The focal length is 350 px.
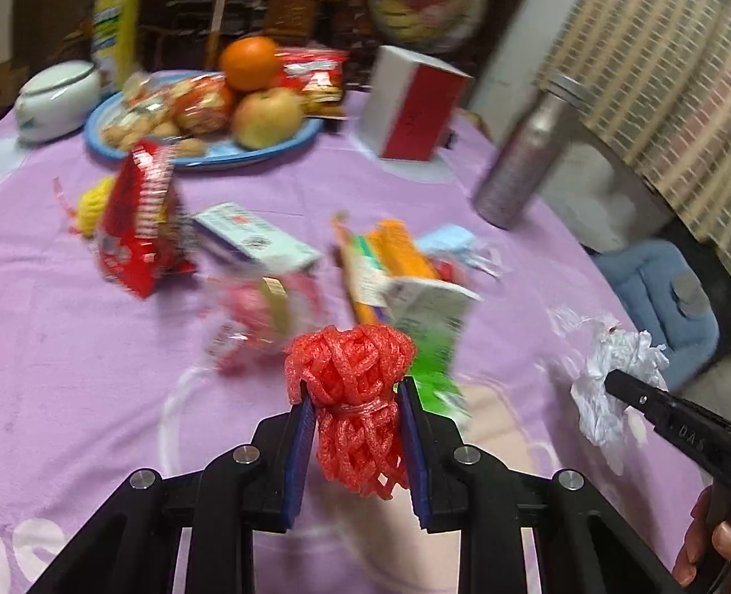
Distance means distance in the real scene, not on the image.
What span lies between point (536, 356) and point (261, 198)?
0.291m

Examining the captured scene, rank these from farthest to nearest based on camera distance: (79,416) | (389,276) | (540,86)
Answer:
(540,86) > (389,276) > (79,416)

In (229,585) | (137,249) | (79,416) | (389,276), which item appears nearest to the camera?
(229,585)

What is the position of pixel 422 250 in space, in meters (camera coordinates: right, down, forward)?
(0.047, -0.039, 0.287)

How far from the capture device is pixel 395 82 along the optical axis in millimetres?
365

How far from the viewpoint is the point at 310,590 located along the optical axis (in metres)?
0.129

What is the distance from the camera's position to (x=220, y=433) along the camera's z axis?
0.171 meters

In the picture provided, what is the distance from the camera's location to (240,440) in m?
0.172

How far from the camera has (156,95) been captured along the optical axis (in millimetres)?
350

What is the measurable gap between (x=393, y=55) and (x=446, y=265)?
294mm

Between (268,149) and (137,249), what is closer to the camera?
(137,249)

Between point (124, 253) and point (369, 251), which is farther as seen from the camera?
point (369, 251)

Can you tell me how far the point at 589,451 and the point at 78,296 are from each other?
42.3cm

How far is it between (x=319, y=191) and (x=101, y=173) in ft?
0.784

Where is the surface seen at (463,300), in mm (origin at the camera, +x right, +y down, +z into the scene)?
(60, 2, 205)

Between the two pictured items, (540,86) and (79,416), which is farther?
(540,86)

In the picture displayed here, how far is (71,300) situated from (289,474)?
0.225 m

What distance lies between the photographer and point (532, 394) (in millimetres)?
256

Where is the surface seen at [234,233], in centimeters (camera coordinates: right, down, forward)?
(-9.3, -4.5, 23.3)

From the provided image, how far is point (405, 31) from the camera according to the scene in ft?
1.308

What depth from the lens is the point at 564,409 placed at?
10.05 inches

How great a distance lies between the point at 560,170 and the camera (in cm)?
115.6

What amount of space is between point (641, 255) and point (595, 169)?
17.98 inches
